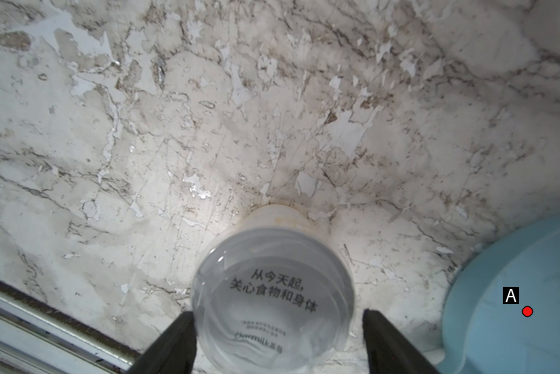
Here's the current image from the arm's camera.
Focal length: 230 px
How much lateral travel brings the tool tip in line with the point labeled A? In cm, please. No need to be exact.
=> 18 cm right
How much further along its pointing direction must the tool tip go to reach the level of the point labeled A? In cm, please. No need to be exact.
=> 5 cm
